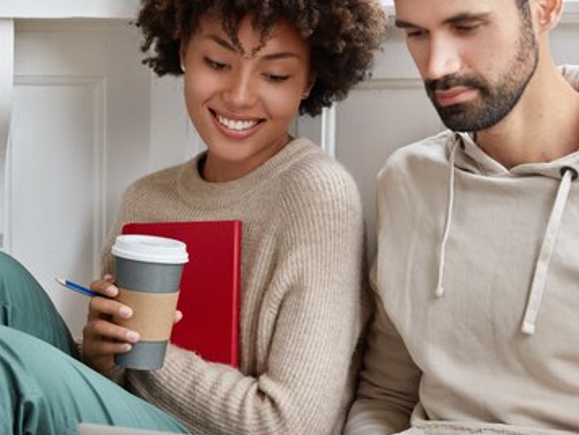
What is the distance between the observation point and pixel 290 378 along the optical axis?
1.88 meters

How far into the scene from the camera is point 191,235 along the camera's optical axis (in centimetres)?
202

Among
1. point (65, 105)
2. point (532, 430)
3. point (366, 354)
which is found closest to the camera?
point (532, 430)

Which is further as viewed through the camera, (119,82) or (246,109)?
(119,82)

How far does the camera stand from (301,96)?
84.2 inches

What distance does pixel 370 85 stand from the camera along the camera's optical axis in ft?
7.35

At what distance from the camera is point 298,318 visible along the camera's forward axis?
6.26 ft

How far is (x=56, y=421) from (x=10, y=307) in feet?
1.07

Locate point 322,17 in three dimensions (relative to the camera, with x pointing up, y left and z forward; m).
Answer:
(0.27, -0.05, 2.05)

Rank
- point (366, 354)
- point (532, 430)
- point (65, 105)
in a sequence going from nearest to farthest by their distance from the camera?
point (532, 430) → point (366, 354) → point (65, 105)

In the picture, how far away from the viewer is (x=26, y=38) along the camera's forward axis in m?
2.40

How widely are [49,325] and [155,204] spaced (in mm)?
249

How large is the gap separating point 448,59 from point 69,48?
85 cm

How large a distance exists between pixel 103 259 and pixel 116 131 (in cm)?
30

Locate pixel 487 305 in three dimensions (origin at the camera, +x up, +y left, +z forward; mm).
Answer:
(-105, -235, 1791)

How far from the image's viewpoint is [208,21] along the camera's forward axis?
2087 mm

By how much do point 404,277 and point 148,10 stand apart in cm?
60

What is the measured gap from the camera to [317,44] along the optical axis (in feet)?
6.90

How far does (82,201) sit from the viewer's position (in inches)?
96.8

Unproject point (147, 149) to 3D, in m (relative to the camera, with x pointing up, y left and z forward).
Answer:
(0.11, 0.23, 2.46)

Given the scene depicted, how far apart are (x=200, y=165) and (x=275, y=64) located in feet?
0.72

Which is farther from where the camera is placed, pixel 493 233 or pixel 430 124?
pixel 430 124
